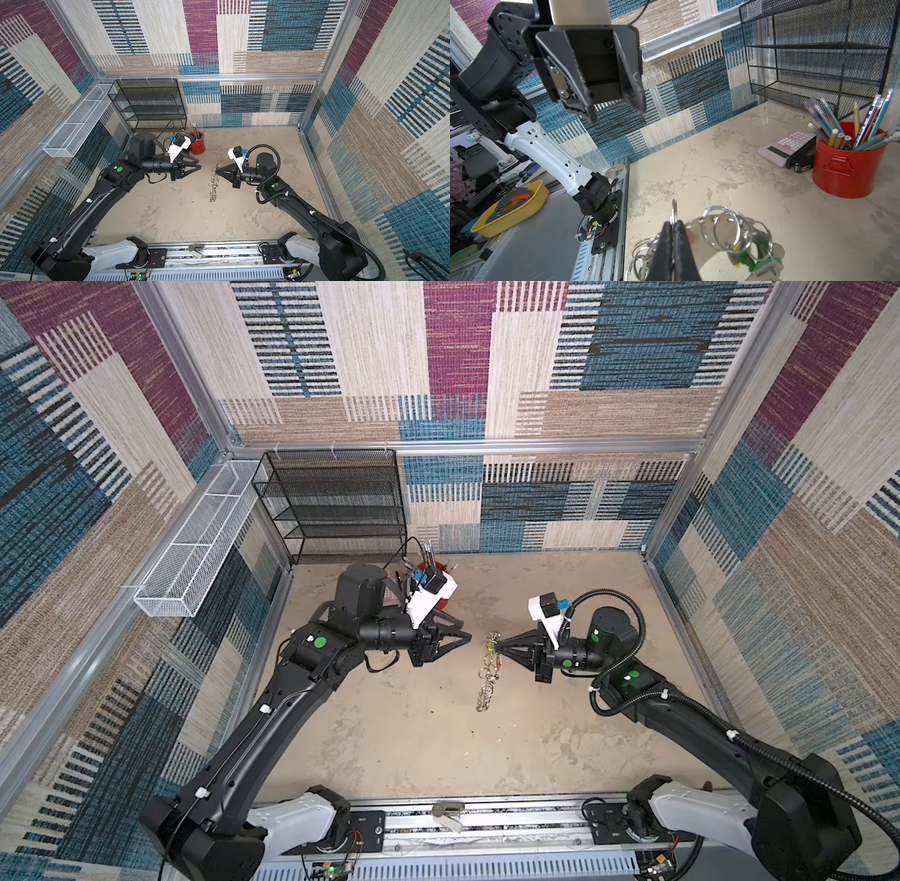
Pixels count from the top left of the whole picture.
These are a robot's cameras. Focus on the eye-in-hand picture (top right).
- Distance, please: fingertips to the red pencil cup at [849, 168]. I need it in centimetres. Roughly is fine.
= 37
